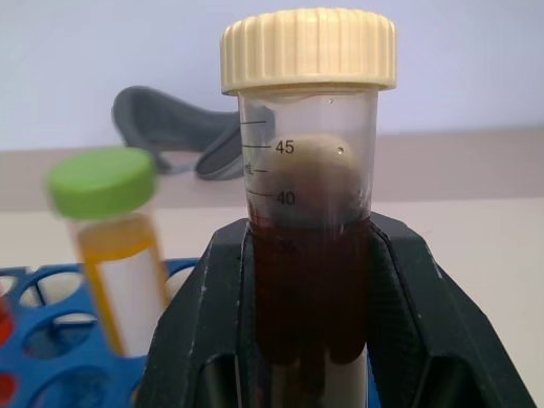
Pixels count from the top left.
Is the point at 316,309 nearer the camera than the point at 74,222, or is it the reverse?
point at 316,309
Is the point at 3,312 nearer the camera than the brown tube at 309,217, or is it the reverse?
brown tube at 309,217
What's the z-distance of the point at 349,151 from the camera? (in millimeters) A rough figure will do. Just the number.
71
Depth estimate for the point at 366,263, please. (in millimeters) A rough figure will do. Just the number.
80
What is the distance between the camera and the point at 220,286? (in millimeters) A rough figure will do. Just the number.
67
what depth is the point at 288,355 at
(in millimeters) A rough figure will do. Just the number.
80
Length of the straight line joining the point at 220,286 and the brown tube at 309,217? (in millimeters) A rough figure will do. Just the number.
19
